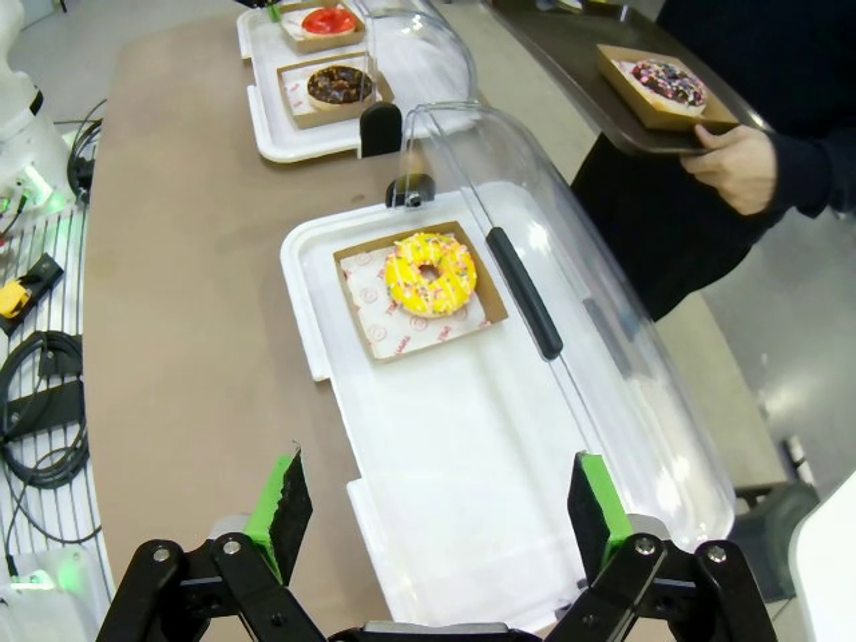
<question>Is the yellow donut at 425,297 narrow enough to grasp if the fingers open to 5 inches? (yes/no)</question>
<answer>Yes</answer>
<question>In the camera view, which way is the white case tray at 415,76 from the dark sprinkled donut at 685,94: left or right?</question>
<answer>Left</answer>
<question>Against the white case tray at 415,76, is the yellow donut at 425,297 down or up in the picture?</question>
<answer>Down</answer>
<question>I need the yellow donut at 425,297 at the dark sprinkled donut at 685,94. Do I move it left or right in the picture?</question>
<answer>Right</answer>
